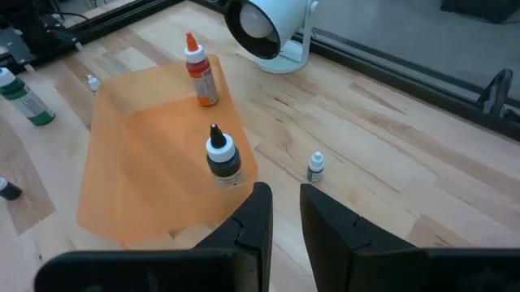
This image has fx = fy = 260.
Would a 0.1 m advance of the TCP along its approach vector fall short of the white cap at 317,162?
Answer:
yes
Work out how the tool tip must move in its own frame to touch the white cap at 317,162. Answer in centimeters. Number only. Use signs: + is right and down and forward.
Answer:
(+6, +7, +19)
